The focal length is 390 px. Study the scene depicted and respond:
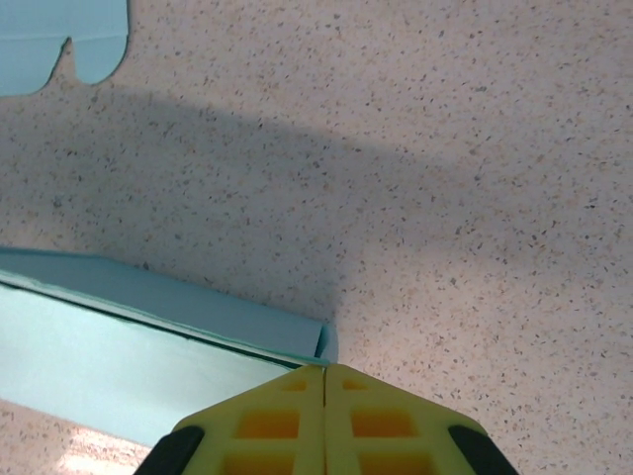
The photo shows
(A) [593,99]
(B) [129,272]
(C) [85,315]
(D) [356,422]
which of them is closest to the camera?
(D) [356,422]

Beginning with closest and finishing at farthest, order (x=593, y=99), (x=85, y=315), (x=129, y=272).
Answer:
(x=85, y=315)
(x=129, y=272)
(x=593, y=99)

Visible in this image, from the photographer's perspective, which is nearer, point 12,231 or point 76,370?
point 76,370

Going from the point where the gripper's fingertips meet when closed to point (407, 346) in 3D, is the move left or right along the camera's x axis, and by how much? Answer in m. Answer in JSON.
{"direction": "right", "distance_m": 0.053}

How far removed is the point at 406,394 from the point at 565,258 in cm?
21.4

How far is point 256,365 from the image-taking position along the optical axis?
10.8cm

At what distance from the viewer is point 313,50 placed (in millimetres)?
258

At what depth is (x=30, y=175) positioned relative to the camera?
24.8 cm

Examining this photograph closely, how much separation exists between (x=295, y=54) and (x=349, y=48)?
0.120 feet

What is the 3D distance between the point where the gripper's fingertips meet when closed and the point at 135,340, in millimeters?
64

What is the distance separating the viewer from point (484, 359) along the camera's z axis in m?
0.23

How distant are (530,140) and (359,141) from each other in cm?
11.1

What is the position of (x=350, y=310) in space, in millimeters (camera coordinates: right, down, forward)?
(20, 42, 235)

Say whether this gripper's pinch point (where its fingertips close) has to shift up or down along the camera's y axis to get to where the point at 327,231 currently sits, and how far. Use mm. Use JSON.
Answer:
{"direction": "up", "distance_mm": 41}

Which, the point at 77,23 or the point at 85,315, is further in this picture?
the point at 77,23

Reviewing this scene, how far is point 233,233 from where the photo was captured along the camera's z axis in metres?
0.24

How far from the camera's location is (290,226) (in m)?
0.24

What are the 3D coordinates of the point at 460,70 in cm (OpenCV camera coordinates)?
(9.5, -11.4, 25.6)

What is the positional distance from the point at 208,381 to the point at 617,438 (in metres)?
0.25

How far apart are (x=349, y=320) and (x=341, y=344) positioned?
15 millimetres

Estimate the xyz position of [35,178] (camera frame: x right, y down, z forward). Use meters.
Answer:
(-0.183, -0.041, 0.247)

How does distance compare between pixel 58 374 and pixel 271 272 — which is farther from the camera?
pixel 271 272

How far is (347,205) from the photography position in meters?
0.24

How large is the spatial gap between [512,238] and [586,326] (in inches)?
2.66

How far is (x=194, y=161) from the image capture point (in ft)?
0.81

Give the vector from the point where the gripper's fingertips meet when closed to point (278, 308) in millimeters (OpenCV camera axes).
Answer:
(-25, 6, 143)

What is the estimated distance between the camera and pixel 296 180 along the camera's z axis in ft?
0.81
